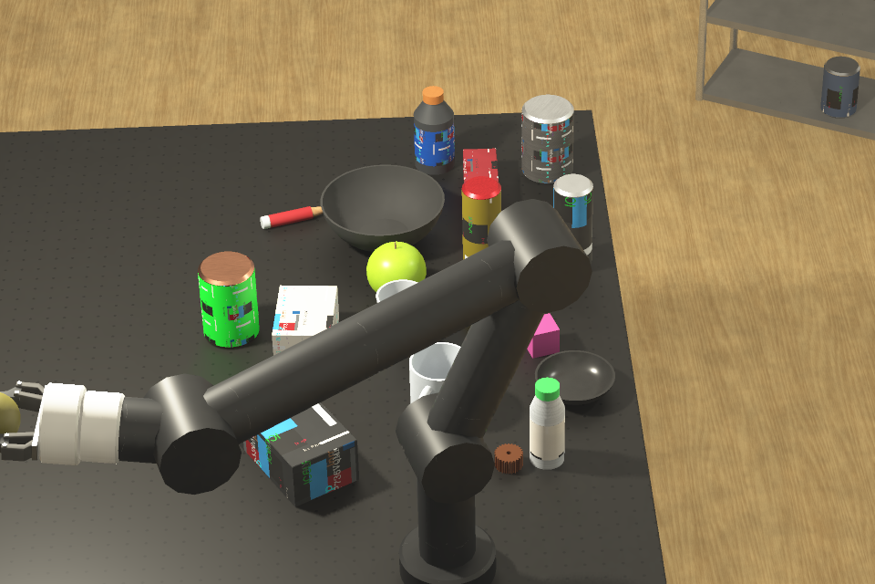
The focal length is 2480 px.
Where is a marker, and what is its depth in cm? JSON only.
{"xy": [290, 216], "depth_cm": 348.4}
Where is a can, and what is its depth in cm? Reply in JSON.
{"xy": [229, 299], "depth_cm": 321.9}
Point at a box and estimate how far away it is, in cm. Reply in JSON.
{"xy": [303, 314], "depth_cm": 323.8}
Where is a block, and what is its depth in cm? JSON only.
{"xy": [545, 338], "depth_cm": 322.7}
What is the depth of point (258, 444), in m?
3.053
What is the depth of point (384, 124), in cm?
369.6
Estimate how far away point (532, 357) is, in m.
3.239
